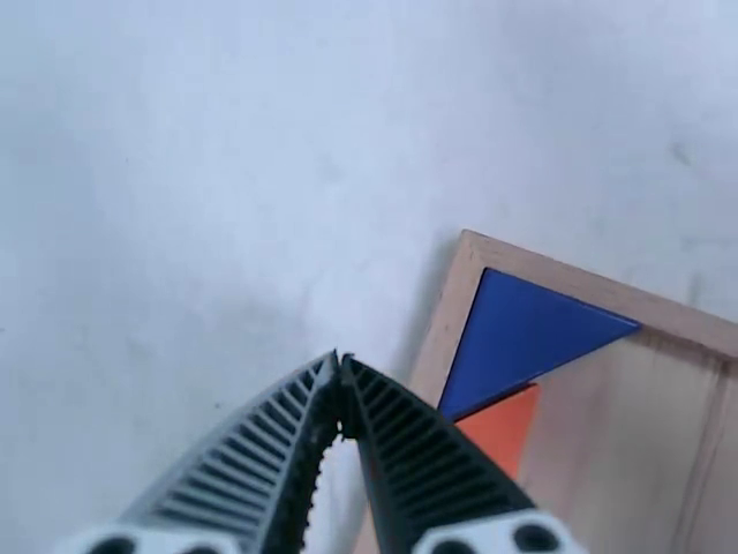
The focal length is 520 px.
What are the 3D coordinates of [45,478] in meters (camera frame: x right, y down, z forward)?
(-0.096, 0.060, 0.155)

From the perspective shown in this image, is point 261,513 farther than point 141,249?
No

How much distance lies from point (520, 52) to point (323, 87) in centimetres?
6.7

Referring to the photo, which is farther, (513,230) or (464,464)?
(513,230)

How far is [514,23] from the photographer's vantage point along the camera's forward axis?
17.7cm

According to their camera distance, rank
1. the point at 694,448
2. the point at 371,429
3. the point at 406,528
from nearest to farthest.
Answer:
the point at 406,528 → the point at 371,429 → the point at 694,448

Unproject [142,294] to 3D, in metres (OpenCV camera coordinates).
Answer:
(-0.072, 0.006, 0.166)

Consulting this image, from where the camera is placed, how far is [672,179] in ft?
0.56

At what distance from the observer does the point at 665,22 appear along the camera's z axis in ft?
0.57

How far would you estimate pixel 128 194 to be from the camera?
0.17m

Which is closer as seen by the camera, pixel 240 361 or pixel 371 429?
pixel 371 429

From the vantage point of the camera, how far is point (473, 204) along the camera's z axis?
0.551 feet

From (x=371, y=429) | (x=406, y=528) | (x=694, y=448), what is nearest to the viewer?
(x=406, y=528)

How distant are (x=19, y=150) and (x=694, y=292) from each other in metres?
0.22

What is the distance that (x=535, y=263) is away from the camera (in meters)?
0.16

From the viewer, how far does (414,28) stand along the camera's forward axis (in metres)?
0.18

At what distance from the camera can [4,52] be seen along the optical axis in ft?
0.59

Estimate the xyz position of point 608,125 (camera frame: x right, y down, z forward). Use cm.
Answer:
(7.9, -5.0, 17.2)

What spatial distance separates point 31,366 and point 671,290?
0.658 ft

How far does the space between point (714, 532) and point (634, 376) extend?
4.7 cm

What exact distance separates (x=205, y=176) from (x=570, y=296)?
0.12m

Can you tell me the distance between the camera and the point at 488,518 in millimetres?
80
